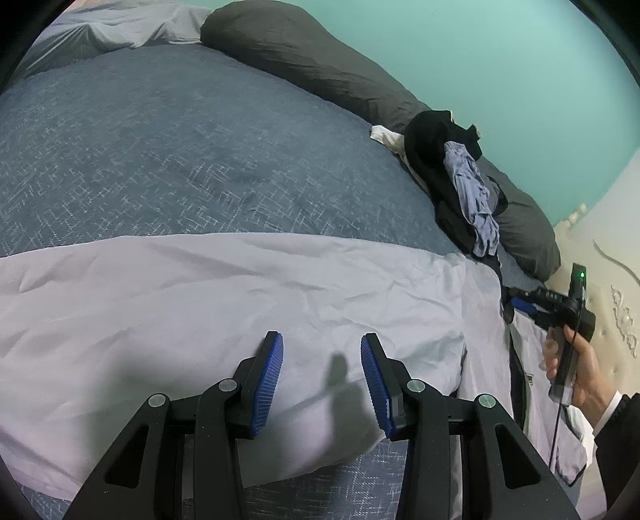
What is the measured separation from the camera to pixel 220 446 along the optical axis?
0.05m

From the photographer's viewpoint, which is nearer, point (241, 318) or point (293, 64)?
point (241, 318)

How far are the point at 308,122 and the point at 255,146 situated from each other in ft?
0.67

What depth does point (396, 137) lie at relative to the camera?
0.57 m

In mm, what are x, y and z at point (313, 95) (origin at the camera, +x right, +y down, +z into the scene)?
(-20, -482, 539)

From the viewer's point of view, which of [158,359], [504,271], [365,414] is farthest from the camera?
[504,271]

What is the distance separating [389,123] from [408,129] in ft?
0.24

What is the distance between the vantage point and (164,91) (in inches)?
8.92

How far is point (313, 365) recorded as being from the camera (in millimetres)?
135

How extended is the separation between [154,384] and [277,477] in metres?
0.07

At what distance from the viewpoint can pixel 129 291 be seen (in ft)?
0.34

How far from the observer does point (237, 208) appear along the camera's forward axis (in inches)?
7.45

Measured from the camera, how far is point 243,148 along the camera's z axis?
24.4cm

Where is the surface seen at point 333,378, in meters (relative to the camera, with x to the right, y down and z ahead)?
(0.007, 0.061, 0.133)

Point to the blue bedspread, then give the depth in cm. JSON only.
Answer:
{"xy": [160, 140], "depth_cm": 17.9}

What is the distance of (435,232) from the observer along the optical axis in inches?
16.74

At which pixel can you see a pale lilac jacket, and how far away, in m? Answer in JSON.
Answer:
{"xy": [240, 288], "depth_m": 0.143}

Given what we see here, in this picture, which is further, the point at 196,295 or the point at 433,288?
the point at 433,288

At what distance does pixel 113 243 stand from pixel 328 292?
0.15 m
